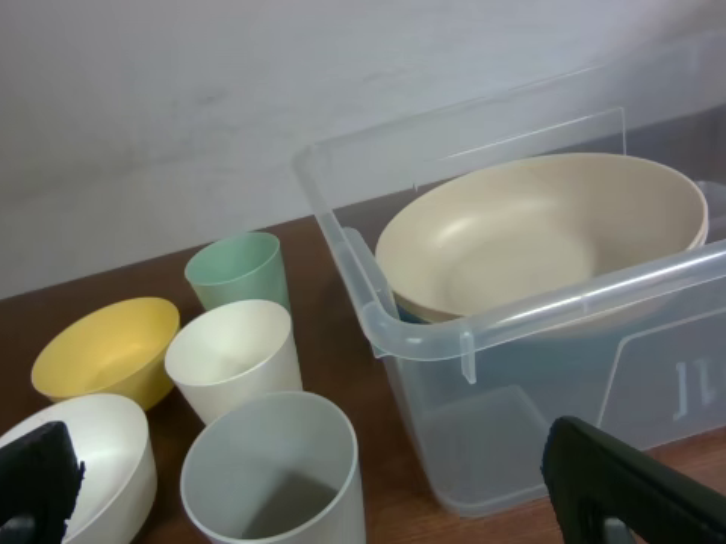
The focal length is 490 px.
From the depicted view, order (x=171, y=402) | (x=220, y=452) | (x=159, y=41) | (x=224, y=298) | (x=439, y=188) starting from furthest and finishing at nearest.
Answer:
(x=159, y=41), (x=439, y=188), (x=171, y=402), (x=224, y=298), (x=220, y=452)

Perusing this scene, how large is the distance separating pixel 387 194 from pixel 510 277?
123 mm

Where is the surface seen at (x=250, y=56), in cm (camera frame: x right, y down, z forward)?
(-12.3, -23.5, 52.4)

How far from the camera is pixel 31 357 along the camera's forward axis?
460mm

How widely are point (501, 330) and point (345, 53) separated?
1.498 feet

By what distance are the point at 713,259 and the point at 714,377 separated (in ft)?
0.273

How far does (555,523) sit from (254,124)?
1.574ft

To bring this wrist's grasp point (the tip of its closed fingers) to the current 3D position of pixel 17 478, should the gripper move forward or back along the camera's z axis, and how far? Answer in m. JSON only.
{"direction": "back", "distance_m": 0.023}

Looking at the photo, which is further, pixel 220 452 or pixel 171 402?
pixel 171 402

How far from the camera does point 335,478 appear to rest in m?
0.240

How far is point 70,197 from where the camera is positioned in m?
0.551

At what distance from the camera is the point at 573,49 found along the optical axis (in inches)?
23.27

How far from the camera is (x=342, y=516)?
0.605 ft

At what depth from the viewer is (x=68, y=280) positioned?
1.953 feet

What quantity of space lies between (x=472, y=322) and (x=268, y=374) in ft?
0.416

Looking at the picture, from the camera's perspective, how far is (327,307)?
441 millimetres

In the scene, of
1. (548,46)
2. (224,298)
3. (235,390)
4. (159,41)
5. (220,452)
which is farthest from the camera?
(548,46)

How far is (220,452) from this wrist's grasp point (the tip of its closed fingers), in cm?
14.8

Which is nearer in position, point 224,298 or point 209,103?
point 224,298

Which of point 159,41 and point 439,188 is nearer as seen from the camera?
point 439,188

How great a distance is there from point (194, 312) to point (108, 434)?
0.583 ft

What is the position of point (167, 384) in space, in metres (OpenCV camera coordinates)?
(-0.148, 0.085, 0.358)

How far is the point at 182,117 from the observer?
53.7cm

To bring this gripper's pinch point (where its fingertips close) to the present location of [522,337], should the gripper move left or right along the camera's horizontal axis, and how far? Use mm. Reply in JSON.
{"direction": "right", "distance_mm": 66}

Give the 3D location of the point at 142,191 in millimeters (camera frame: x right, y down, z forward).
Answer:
(-263, -97, 564)

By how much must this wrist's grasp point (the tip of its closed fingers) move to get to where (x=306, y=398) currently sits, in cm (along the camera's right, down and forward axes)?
(-1.7, 2.5, 13.3)

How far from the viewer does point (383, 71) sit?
56.0 centimetres
